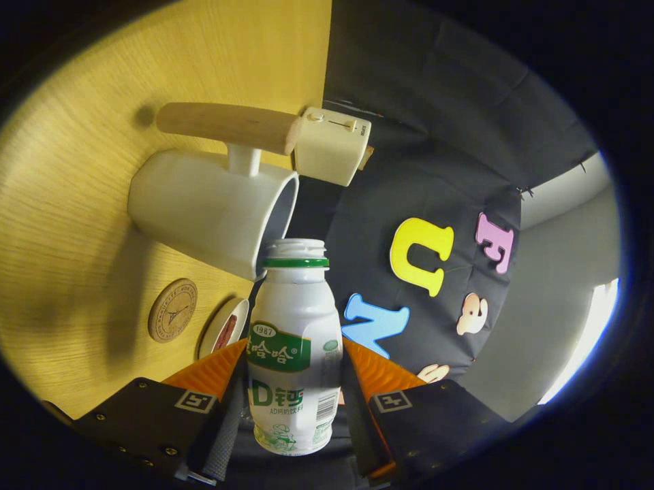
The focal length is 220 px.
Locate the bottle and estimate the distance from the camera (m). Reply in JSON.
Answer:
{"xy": [295, 353], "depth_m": 0.094}

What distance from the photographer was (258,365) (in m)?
0.10

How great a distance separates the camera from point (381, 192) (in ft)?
2.65

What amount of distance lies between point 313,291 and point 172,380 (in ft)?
0.29

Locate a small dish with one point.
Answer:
(223, 327)

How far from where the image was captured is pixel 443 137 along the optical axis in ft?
2.60

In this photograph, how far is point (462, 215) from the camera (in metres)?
0.84

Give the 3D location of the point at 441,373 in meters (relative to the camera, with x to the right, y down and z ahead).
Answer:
(0.605, 0.713, 0.823)

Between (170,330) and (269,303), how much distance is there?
7.35 inches

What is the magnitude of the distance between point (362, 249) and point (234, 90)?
2.294ft

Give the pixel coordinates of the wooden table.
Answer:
(54, 224)

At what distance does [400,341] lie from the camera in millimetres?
799

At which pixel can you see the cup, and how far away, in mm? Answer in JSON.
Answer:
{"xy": [210, 207], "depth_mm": 98}

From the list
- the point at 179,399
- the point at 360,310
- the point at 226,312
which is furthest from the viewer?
the point at 360,310

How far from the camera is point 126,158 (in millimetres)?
82

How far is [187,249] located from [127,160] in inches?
3.08

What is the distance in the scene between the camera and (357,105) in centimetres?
75.7

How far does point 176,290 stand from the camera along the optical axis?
19.0cm

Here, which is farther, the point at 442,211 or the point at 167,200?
the point at 442,211

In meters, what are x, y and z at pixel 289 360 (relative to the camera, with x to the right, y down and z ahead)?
(-0.016, 0.064, 0.093)

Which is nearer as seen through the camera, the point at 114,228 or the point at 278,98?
the point at 114,228
